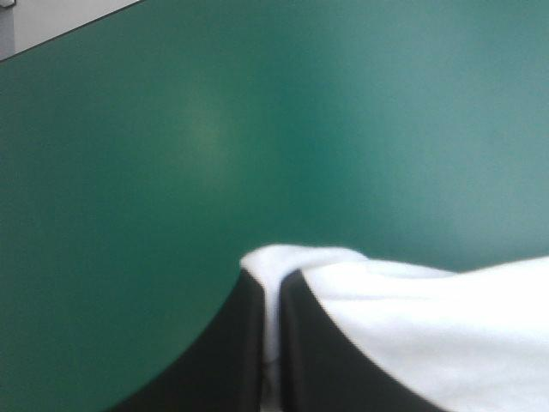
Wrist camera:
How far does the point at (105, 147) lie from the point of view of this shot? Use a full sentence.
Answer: Along the camera's viewing axis, the point at (105, 147) is 31.8 centimeters out.
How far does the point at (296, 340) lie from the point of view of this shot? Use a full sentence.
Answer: Along the camera's viewing axis, the point at (296, 340) is 8.0 centimeters out.
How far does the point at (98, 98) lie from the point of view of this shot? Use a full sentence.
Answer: Along the camera's viewing axis, the point at (98, 98) is 33.0 centimeters out.
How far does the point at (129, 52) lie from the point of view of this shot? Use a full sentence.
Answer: Along the camera's viewing axis, the point at (129, 52) is 32.7 centimeters out.
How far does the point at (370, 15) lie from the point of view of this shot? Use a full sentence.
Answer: Along the camera's viewing axis, the point at (370, 15) is 26.4 centimeters out.
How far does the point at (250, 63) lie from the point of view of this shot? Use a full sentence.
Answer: Along the camera's viewing axis, the point at (250, 63) is 28.8 centimeters out.
